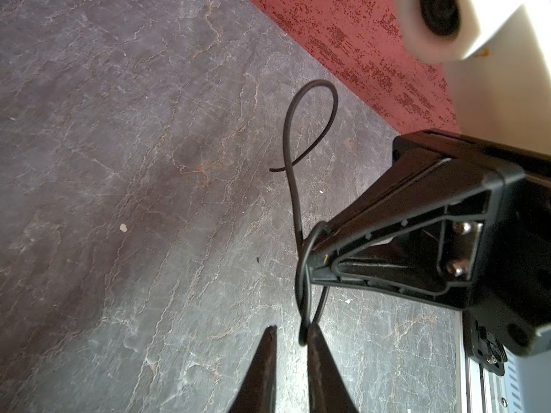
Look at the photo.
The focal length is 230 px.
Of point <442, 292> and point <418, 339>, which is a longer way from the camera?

point <418, 339>

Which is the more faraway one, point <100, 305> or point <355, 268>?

point <100, 305>

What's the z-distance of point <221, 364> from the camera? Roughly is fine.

8 inches

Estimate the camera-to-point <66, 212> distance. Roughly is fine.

8 inches

